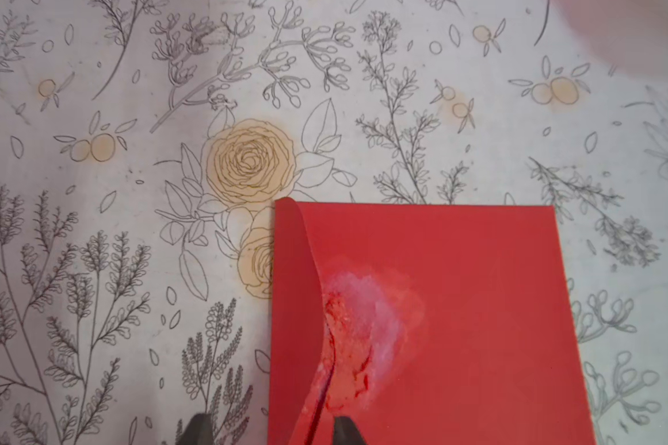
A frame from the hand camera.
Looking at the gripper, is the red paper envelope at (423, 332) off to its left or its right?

I'd say right.

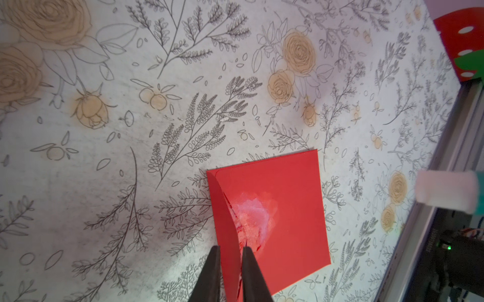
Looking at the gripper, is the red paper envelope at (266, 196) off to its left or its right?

I'd say right.

